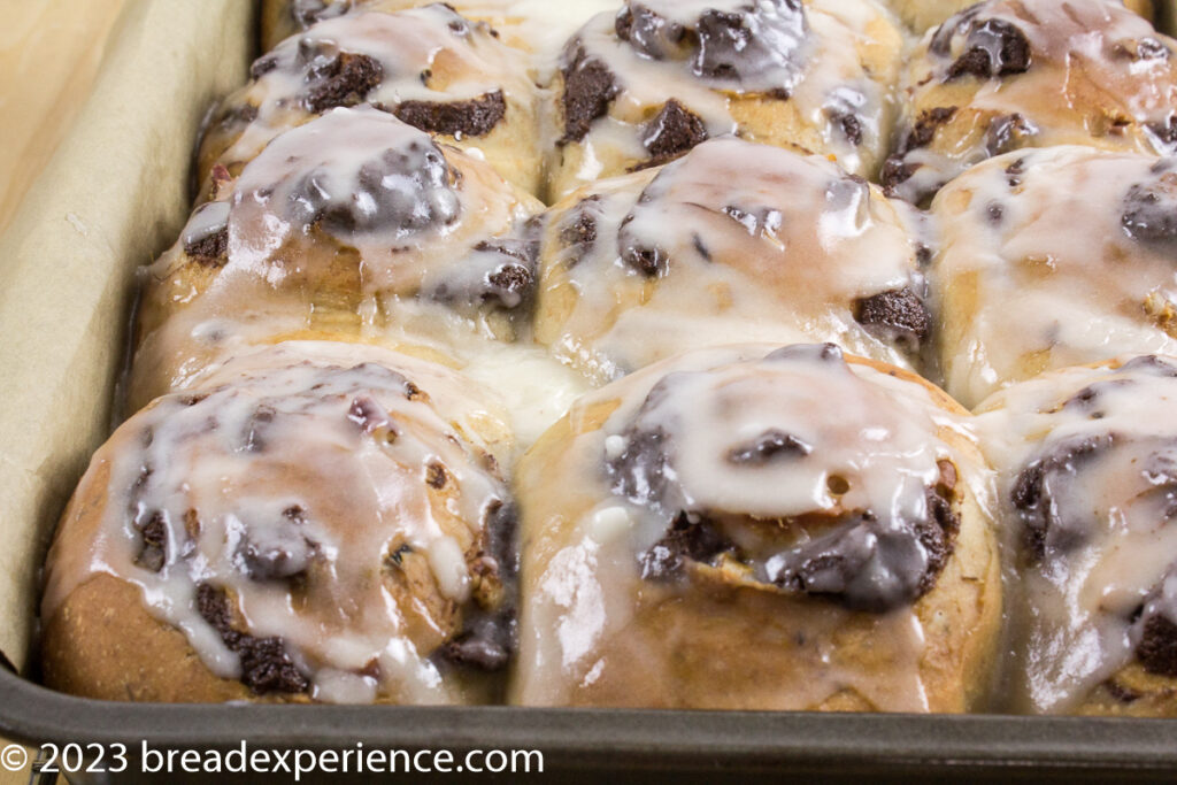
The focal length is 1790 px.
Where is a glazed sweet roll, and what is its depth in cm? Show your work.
Position in the image: (758, 543)
Edge pixels: (522, 546), (991, 536)
Apparent size = sqrt((991 - 522)**2 + (546 - 536)**2) = 469 px
Real size ~ 7.8 cm
Distance from the camera = focal length * real size / apparent size = 1790 * 7.8 / 469 = 29.8 cm
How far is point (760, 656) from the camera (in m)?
0.29
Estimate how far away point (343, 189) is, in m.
0.37
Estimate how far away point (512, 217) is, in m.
0.39
